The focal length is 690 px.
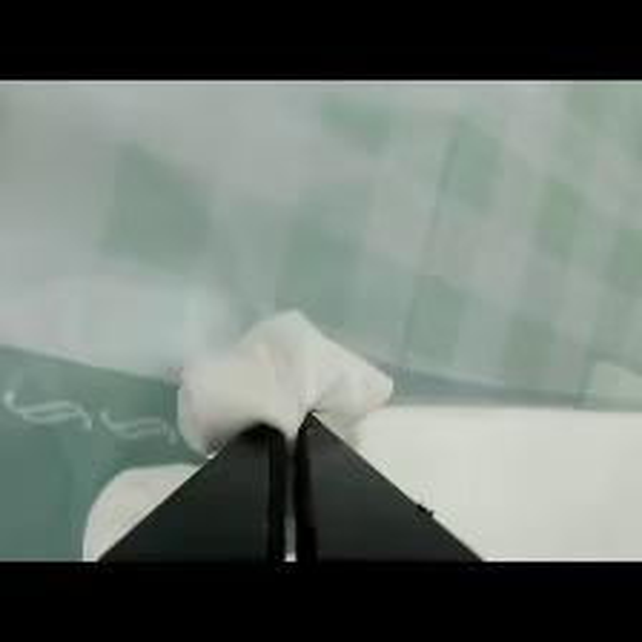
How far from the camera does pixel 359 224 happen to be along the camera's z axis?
316mm

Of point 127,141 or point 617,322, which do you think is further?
point 617,322

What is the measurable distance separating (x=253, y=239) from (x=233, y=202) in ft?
0.057

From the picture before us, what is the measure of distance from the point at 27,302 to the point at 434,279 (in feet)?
0.644

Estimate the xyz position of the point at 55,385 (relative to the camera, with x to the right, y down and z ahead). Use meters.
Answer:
(-0.087, 0.019, 0.246)

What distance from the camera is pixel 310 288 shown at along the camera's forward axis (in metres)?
0.305

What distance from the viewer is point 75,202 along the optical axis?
0.797ft

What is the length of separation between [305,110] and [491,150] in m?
0.119

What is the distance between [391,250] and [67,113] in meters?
0.158

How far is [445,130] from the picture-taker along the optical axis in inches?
13.42

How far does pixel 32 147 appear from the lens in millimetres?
233

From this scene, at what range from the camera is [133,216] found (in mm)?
255

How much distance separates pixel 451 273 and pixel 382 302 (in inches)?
1.89

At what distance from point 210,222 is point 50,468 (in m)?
0.111

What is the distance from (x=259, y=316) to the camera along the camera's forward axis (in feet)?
0.954

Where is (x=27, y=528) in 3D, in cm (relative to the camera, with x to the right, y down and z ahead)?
(-9.7, 7.0, 24.5)

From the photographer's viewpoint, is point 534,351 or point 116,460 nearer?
point 116,460

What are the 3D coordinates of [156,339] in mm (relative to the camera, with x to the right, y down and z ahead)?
(-55, 3, 265)

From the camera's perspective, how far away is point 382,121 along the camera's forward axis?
318 mm

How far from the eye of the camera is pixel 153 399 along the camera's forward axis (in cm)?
26.7

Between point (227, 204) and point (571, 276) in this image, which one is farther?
point (571, 276)
